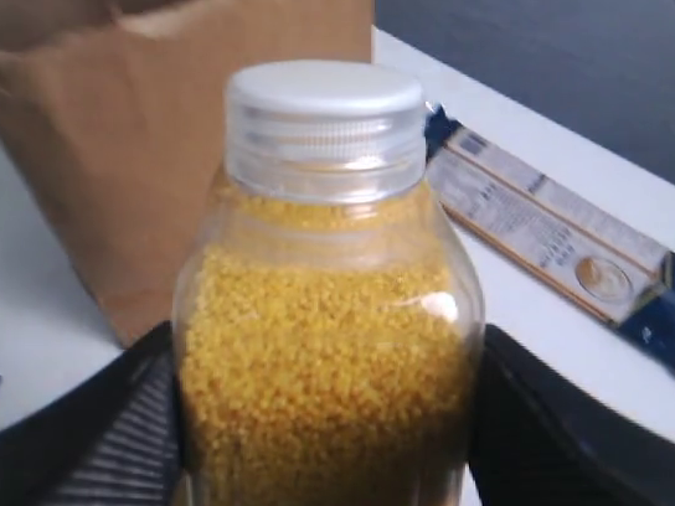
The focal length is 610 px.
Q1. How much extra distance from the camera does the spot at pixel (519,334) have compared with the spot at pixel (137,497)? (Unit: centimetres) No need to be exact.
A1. 42

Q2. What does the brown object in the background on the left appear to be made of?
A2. It appears to be made of brown paper or cardboard.

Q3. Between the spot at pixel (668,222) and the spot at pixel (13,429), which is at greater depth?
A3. spot at pixel (668,222)

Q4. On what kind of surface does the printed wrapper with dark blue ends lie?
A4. A plain white surface

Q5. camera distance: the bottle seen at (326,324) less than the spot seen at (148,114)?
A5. Yes

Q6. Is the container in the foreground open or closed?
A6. The container is closed with a lid.

